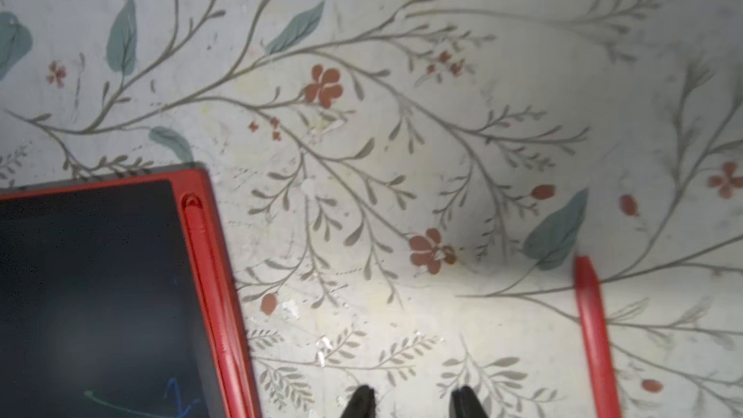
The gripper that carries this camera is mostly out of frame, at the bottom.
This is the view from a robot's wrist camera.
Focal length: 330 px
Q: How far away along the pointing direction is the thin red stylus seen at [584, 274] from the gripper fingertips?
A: About 1.7 inches.
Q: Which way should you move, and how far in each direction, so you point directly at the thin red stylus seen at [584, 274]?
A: 2.5 inches to the right / 0.5 inches up.
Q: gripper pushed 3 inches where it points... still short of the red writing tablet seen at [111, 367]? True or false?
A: False.
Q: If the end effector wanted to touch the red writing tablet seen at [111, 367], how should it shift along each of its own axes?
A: 6.2 inches to the left / 1.9 inches down / 2.1 inches forward.
